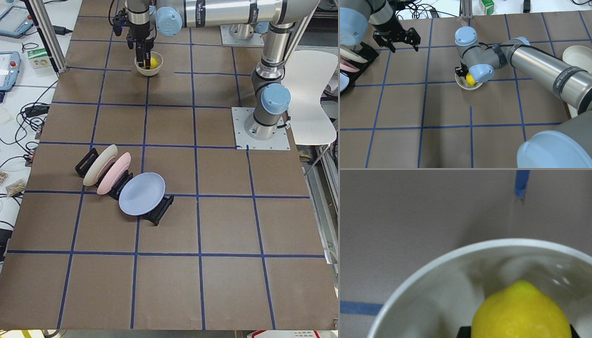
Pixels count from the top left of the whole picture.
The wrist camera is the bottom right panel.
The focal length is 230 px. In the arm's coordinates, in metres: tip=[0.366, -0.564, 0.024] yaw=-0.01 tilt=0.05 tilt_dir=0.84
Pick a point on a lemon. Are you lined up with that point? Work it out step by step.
Lemon: pixel (521, 333)
Where the gripper would land: (514, 337)
Gap right in the picture ≈ 0.000 m
Gap up in the picture ≈ 0.018 m
Picture right, in the arm's axes = (cos(yaw), sin(yaw)) = (cos(-0.01), sin(-0.01)) = (1.000, -0.010)
Picture up, in the arm's axes = (-sin(yaw), cos(yaw)) = (0.010, 1.000)
Move = gap right × picture right + gap up × picture up = 0.000 × (1.000, -0.010) + 0.018 × (0.010, 1.000) = (0.000, 0.018) m
Target = tip + move = (0.366, -0.564) + (0.000, 0.018) = (0.366, -0.546) m
Length of the move = √(0.000² + 0.018²) = 0.018 m
Lined up (within 0.02 m)? 0.018 < 0.02, so yes
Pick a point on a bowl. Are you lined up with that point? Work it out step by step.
Bowl: pixel (501, 244)
Where the gripper would land: (514, 337)
Gap right in the picture ≈ -0.008 m
Gap up in the picture ≈ 0.063 m
Picture right, in the arm's axes = (cos(yaw), sin(yaw)) = (cos(-0.01), sin(-0.01)) = (1.000, -0.010)
Picture up, in the arm's axes = (-sin(yaw), cos(yaw)) = (0.010, 1.000)
Move = gap right × picture right + gap up × picture up = -0.008 × (1.000, -0.010) + 0.063 × (0.010, 1.000) = (-0.007, 0.063) m
Target = tip + move = (0.366, -0.564) + (-0.007, 0.063) = (0.359, -0.501) m
Length of the move = √((-0.007)² + 0.063²) = 0.063 m
Lined up (within 0.02 m)? 0.063 ≥ 0.02, so no
